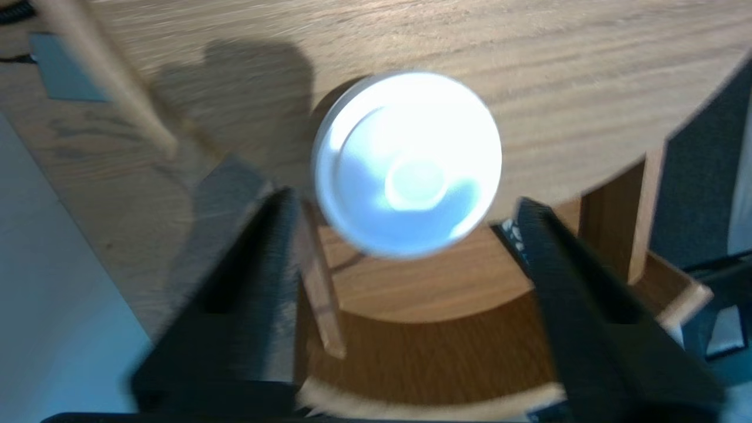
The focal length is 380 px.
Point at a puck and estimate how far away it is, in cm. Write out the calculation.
Position in the image: (406, 164)
Edges: (314, 184), (500, 145)
Size in pixels = √((500 - 314)² + (184 - 145)²) = 190 px
True size ≈ 7.4 cm
Depth = focal length · true size / size in pixels = 380 · 7.4 / 190 = 14.8 cm
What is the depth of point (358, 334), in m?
0.348
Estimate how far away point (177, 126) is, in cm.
18.9
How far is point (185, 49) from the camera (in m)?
0.177
